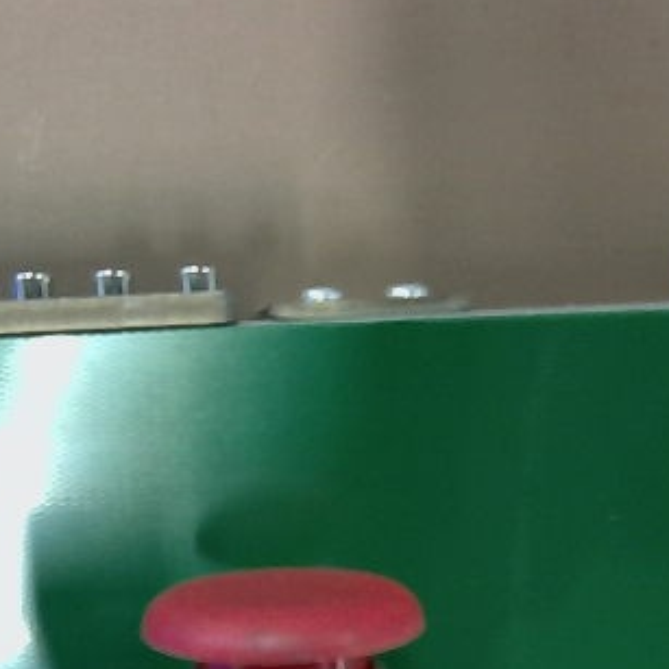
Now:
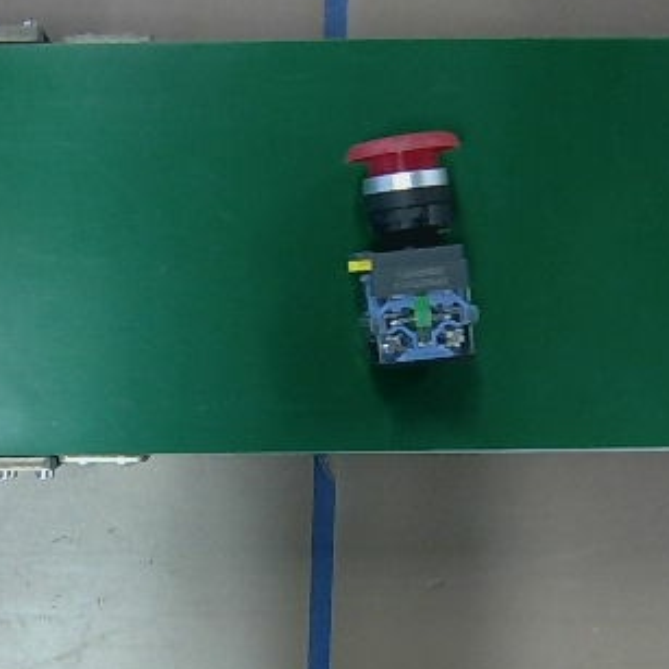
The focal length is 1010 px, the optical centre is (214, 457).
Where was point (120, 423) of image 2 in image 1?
out of view
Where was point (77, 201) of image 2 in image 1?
hidden
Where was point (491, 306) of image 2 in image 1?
out of view
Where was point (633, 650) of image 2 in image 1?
out of view
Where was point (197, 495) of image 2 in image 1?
out of view
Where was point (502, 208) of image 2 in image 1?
out of view
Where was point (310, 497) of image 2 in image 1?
out of view
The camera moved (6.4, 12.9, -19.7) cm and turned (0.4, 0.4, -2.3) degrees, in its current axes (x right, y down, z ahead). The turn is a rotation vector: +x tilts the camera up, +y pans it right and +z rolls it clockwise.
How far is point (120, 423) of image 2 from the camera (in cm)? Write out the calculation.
Same point in image 1: out of view, so can't triangulate
Estimated depth ≈ 38.3 cm
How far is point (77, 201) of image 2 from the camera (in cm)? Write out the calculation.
Same point in image 1: hidden, so can't triangulate
Estimated depth ≈ 37.4 cm
